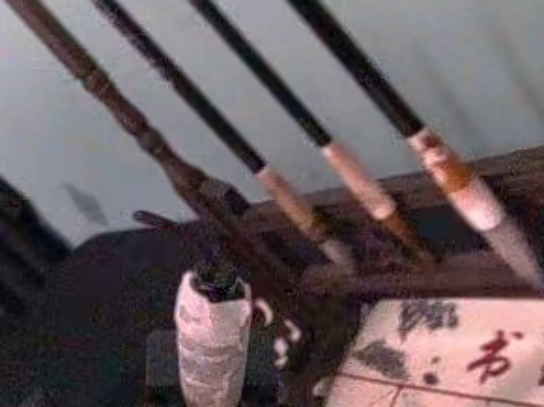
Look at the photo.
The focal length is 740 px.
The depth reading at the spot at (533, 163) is 250 millimeters.
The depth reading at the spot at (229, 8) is 448 millimeters.
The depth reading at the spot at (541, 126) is 405 millimeters.
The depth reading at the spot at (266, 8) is 432 millimeters.
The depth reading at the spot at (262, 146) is 556 millimeters.
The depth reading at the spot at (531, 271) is 272 millimeters.
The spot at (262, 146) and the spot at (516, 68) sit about 219 millimeters from each other.
